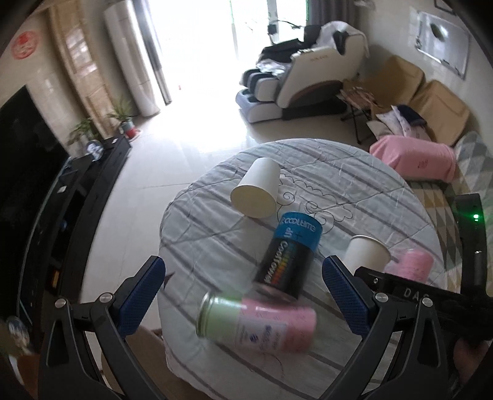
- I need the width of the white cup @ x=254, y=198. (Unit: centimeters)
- 6.1 centimeters
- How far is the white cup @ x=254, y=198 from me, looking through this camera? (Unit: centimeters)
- 28.2 centimeters
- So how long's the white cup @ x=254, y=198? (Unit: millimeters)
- 102 millimeters
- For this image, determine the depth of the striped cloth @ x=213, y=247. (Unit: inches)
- 11.5 inches
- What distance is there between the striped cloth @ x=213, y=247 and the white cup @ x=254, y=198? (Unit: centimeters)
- 10.2 centimeters
